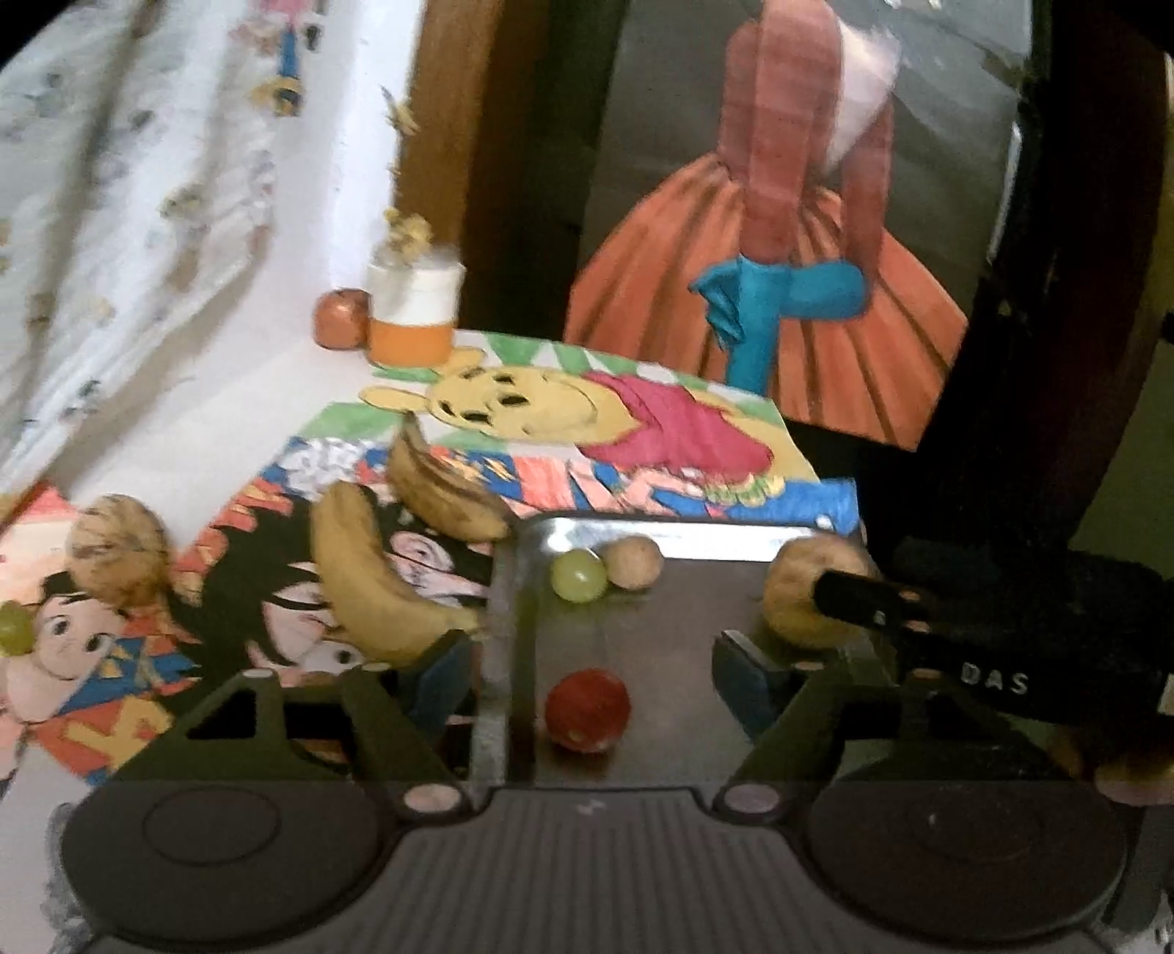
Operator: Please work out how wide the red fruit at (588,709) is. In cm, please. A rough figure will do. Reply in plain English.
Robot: The red fruit at (588,709) measures 3 cm across.
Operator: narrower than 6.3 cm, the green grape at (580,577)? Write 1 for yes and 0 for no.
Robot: 1
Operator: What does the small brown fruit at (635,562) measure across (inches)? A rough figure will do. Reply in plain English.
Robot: The physical width of the small brown fruit at (635,562) comes out to 1 in.
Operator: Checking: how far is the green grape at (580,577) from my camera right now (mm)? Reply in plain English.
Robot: The distance between the lens and the green grape at (580,577) is 247 mm.
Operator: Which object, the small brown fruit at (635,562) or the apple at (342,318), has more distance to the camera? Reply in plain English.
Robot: For the small brown fruit at (635,562) versus the apple at (342,318), the deeper object is the apple.
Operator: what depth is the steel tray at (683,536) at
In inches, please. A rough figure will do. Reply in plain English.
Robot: Along the camera's viewing axis, the steel tray at (683,536) is 11 in out.
